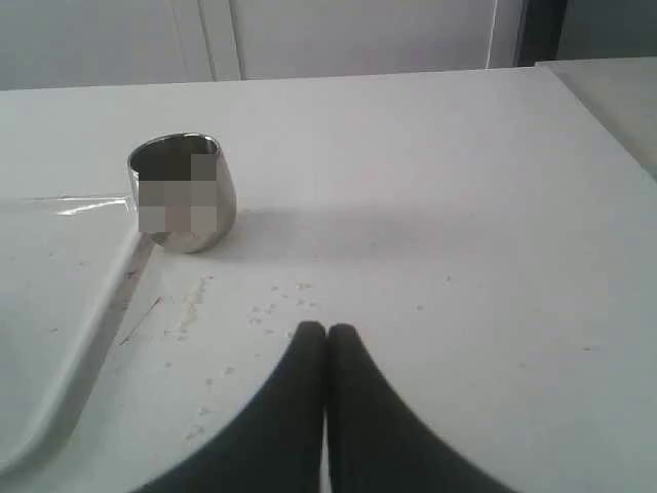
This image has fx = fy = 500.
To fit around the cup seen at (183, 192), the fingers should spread 73 millimeters.
